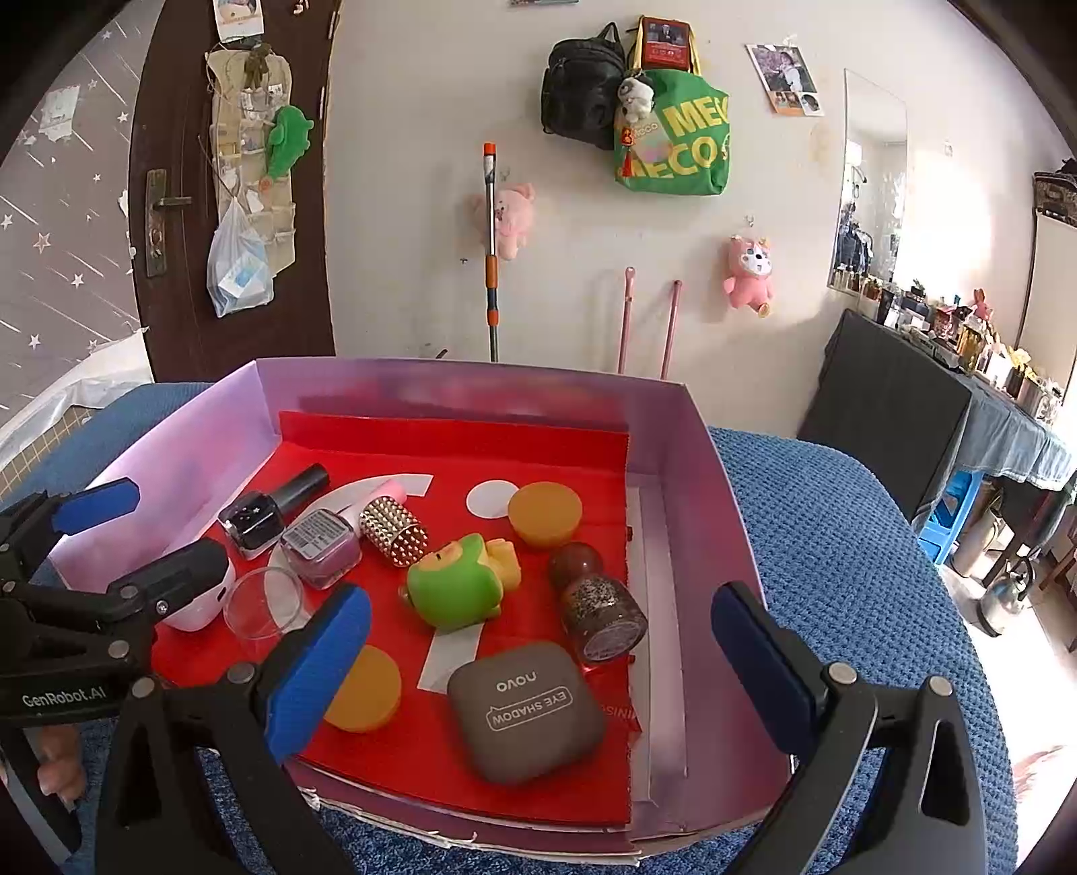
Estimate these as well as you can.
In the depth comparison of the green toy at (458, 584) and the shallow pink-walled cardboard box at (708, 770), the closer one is the shallow pink-walled cardboard box.
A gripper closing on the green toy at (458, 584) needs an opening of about 0.033 metres.
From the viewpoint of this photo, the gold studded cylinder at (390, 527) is 0.188 metres away.
